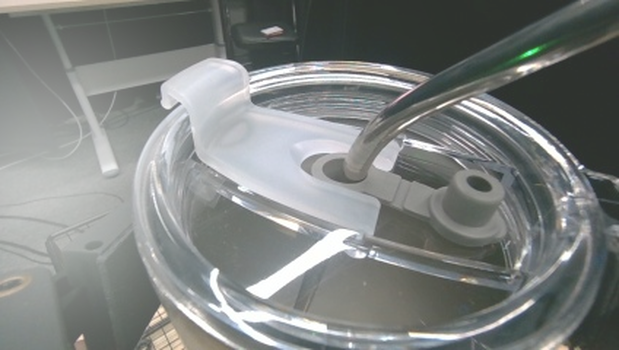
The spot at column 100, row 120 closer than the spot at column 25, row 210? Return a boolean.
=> false
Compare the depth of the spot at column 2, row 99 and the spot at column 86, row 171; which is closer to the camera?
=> the spot at column 2, row 99
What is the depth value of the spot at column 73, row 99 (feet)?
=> 5.3 feet
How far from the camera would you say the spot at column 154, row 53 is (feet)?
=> 5.5 feet
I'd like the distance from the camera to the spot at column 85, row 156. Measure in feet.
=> 5.2 feet
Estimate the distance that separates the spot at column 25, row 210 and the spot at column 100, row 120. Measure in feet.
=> 2.1 feet
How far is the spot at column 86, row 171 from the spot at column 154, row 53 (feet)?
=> 2.3 feet
